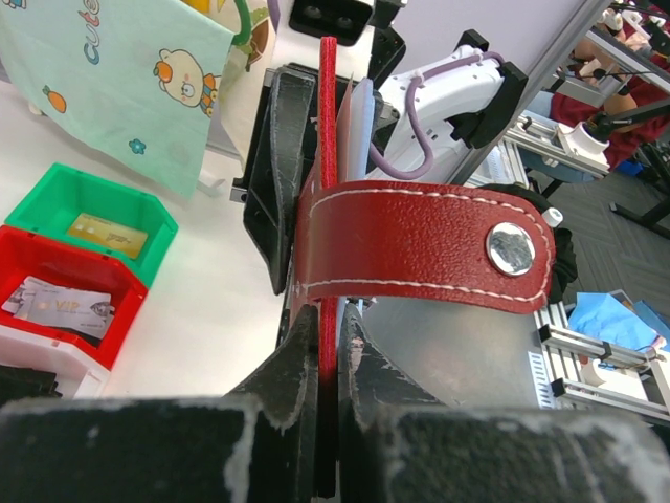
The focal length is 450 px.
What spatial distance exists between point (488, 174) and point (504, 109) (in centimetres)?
67.0

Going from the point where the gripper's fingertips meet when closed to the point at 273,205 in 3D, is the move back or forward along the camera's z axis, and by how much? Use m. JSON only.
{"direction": "forward", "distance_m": 0.130}

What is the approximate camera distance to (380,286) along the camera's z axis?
0.281ft

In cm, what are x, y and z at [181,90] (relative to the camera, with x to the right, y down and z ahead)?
(-19.4, -20.3, 57.2)

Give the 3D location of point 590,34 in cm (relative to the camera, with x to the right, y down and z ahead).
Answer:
(49.2, -41.8, 86.3)

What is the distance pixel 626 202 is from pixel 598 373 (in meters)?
3.28

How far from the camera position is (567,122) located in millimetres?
1545

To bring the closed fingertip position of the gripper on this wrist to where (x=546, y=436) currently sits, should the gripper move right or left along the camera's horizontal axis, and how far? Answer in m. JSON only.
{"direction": "right", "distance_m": 0.017}

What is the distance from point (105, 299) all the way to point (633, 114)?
1456 millimetres

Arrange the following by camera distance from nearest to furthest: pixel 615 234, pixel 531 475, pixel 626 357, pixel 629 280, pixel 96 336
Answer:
pixel 531 475
pixel 96 336
pixel 626 357
pixel 629 280
pixel 615 234

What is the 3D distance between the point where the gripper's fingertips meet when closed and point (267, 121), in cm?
16.1

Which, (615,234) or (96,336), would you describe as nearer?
(96,336)

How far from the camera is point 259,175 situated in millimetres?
288

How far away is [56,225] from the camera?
2.103 ft

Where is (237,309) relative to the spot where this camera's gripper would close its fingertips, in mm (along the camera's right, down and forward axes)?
(-145, 68, 529)

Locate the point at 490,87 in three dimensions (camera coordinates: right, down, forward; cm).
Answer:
(17.5, -18.4, 50.8)

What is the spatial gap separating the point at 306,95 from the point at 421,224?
0.630ft

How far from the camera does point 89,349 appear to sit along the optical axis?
507mm

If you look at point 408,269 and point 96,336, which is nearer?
point 408,269

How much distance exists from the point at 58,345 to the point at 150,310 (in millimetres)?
150

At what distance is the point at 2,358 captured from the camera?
0.51 metres

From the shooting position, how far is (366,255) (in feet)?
0.29

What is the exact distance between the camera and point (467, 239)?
0.276 feet

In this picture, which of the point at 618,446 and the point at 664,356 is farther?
the point at 664,356

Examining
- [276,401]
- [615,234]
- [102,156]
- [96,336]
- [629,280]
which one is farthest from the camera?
[615,234]

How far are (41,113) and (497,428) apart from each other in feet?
2.84

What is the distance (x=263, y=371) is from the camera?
0.09 meters
